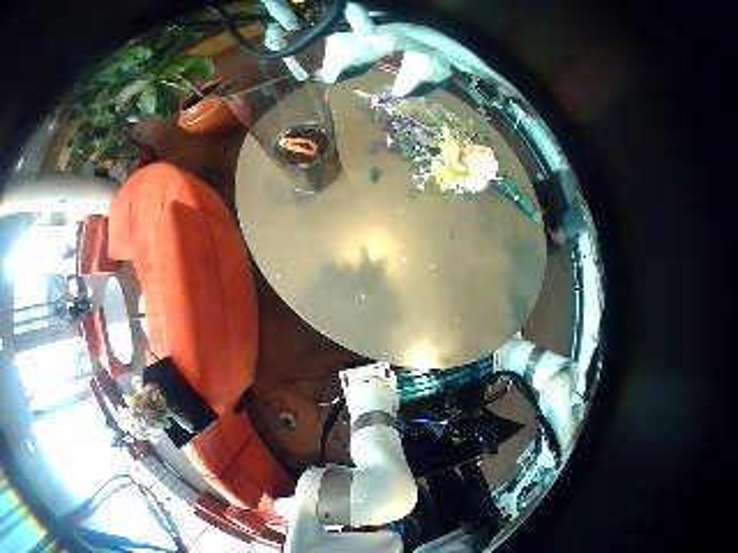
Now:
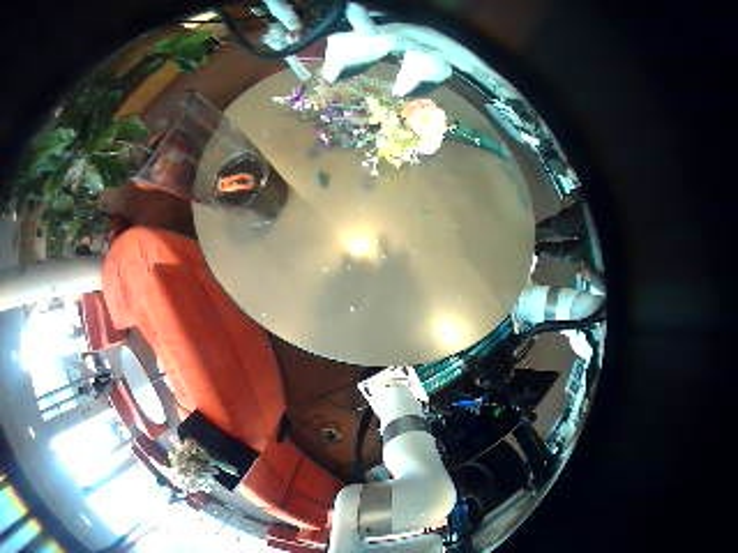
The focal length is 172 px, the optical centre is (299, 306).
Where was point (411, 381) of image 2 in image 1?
[390, 383]
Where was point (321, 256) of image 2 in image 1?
[348, 241]
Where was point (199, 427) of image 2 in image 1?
[166, 375]
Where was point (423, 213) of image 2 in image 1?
[449, 236]
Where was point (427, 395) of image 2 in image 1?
[399, 402]
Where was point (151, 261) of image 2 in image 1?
[168, 198]
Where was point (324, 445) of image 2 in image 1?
[276, 429]
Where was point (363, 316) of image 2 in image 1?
[367, 306]
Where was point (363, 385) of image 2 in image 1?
[344, 374]
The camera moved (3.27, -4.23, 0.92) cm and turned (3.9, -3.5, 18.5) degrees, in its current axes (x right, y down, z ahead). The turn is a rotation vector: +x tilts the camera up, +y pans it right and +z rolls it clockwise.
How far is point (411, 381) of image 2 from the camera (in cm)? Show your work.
Same point in image 1: (390, 383)
Lens distortion: too large to triangulate
Estimated depth ≈ 34.2 cm
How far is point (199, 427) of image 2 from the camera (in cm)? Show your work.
Same point in image 1: (166, 375)
Lens distortion: too large to triangulate
Estimated depth ≈ 61.2 cm
